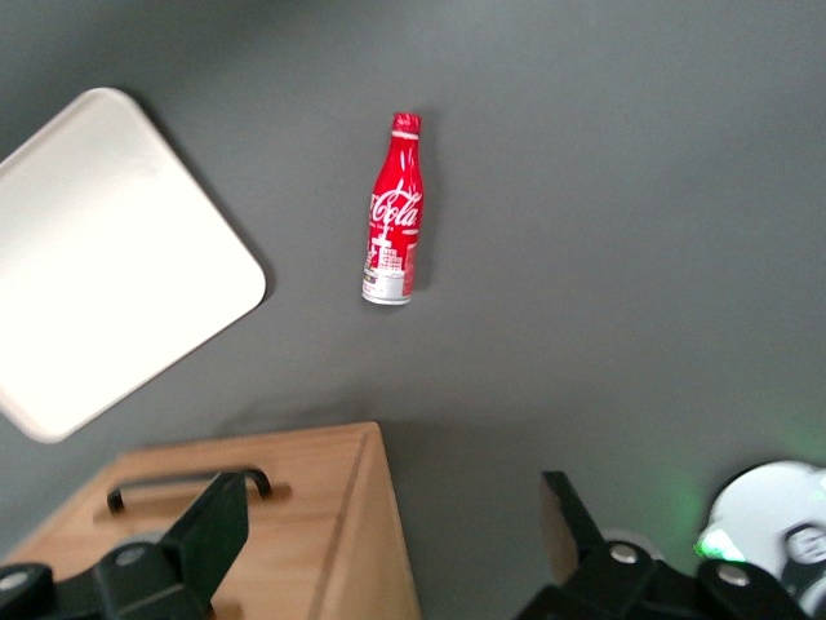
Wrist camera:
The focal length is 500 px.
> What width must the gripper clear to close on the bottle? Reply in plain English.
The real-world width of the bottle is close to 0.048 meters.
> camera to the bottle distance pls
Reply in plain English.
The bottle has a depth from the camera of 0.468 meters.
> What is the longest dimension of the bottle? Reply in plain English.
Measured along its longest side, the bottle is about 0.184 meters.
